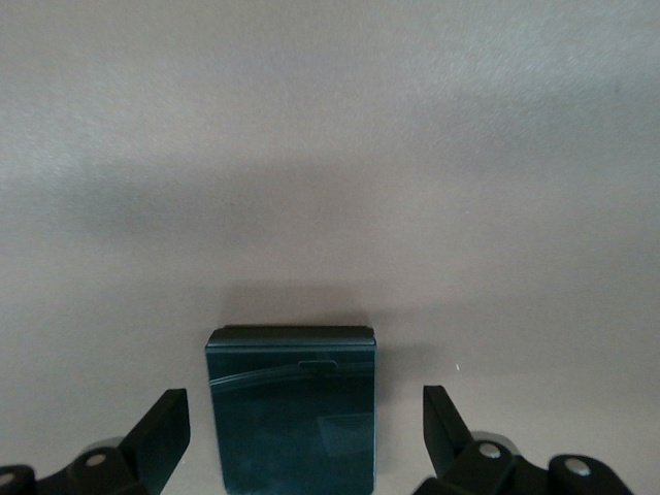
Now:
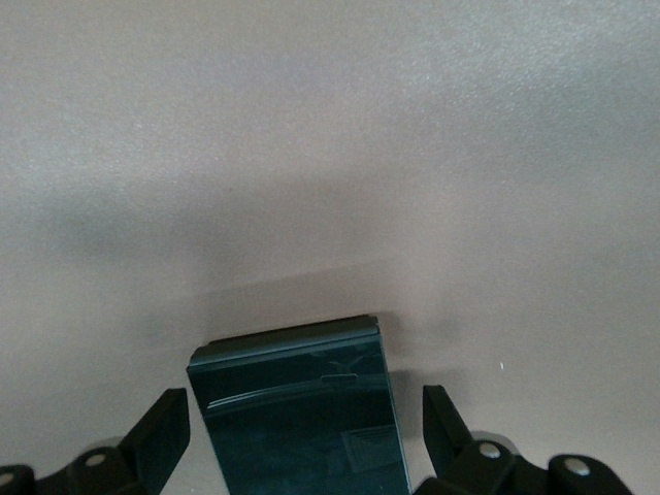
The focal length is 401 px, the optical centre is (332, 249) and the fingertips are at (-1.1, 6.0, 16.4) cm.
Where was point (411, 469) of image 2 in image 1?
[378, 455]
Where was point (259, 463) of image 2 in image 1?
[252, 437]
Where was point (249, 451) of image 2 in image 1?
[245, 425]
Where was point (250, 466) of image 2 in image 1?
[243, 438]
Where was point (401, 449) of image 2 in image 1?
[374, 436]
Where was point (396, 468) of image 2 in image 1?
[367, 455]
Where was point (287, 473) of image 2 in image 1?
[273, 451]
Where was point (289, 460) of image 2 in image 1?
[276, 440]
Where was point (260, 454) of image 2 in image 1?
[254, 429]
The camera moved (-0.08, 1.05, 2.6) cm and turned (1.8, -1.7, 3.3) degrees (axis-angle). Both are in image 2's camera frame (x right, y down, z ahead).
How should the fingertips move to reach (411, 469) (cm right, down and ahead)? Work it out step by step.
In image 1: (378, 455)
Lens distortion: small, but the point shifts too little to triangulate reliably
Depth by eye ≈ 16.7 cm
Right of the camera = (x - centre x) × depth / focal length = (411 - 332) × 16.7 / 401 = 3.3 cm
Down from the camera = (y - centre y) × depth / focal length = (469 - 249) × 16.7 / 401 = 9.2 cm
From the fingertips = (right, down, depth) - fingertips = (3.3, 9.2, 16.7) - (-1.1, 6.0, 16.4) = (4.4, 3.2, 0.3) cm
Between the fingers? no
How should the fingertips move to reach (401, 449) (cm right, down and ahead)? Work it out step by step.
In image 1: (374, 436)
Lens distortion: small, but the point shifts too little to triangulate reliably
Depth by eye ≈ 14.4 cm
Right of the camera = (x - centre x) × depth / focal length = (401 - 332) × 14.4 / 401 = 2.5 cm
Down from the camera = (y - centre y) × depth / focal length = (449 - 249) × 14.4 / 401 = 7.2 cm
From the fingertips = (right, down, depth) - fingertips = (2.5, 7.2, 14.4) - (-1.1, 6.0, 16.4) = (3.6, 1.2, -2.0) cm
Between the fingers? maybe
